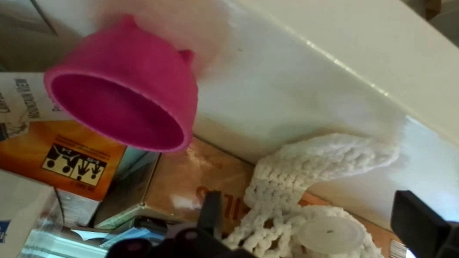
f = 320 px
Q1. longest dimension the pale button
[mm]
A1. 36

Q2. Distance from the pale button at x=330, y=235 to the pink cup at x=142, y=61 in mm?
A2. 126

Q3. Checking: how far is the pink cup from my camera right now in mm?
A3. 116

